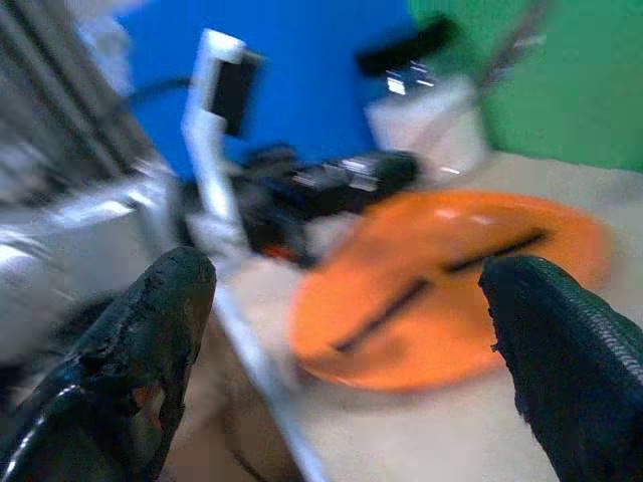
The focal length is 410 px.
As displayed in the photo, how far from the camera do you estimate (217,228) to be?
0.211 metres

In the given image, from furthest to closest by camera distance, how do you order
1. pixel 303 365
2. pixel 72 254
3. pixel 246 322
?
pixel 246 322
pixel 303 365
pixel 72 254

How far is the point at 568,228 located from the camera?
0.291 meters

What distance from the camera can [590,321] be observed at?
0.067 metres

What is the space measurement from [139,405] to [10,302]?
0.181m

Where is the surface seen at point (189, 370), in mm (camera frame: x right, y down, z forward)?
(-26, 26, 79)

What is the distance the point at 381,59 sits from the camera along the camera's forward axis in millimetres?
389

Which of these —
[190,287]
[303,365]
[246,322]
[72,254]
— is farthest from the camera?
[246,322]

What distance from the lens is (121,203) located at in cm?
20.7

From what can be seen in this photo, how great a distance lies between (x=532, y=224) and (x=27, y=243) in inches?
13.09

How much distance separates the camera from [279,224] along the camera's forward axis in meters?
0.219

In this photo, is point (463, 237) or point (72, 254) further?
point (463, 237)

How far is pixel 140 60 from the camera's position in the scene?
0.390m

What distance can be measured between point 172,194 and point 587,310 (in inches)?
7.50

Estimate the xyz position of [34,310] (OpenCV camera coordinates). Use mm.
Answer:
(-143, 37, 201)

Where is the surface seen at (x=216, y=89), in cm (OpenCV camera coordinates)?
(-5.1, -7.3, 19.9)

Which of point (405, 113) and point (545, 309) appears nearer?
point (545, 309)

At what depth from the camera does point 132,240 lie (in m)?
0.210

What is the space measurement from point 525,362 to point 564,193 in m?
0.318

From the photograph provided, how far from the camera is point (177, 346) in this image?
0.242 feet

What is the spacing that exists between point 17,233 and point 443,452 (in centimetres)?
23.9

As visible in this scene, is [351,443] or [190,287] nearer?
[190,287]
